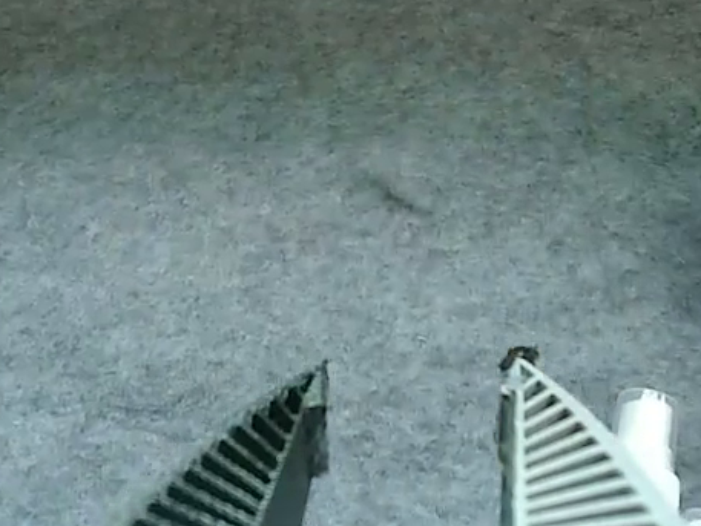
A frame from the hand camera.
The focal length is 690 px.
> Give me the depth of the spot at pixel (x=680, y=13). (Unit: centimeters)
33.2
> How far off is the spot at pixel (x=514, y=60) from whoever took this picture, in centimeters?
32.6
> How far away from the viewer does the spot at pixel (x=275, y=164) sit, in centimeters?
30.3
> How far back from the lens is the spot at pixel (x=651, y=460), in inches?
7.5
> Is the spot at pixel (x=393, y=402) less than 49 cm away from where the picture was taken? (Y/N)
Y
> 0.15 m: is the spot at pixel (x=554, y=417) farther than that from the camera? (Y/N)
N
